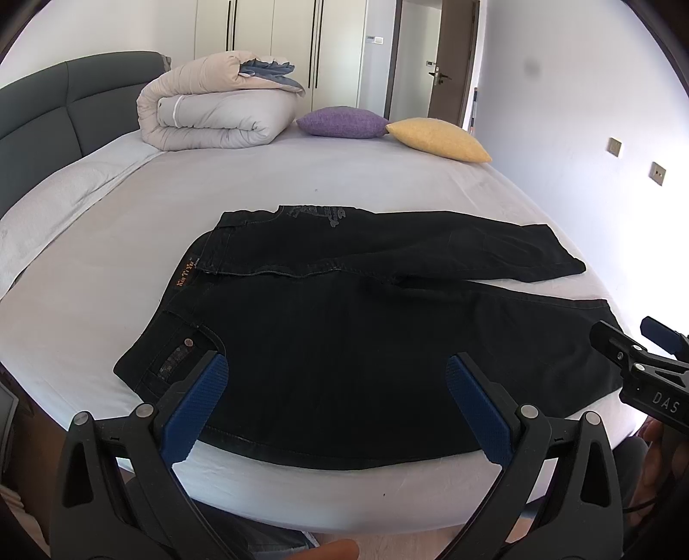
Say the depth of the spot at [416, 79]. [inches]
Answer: It's 88.4 in away.
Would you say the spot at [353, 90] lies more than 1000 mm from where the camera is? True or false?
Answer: True
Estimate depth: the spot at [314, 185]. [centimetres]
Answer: That's 67.9 cm.
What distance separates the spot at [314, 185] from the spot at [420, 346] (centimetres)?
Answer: approx 52.1 cm
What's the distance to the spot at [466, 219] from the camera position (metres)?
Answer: Roughly 0.560 m from the viewpoint.
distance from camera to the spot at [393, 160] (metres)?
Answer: 0.895 m or so.
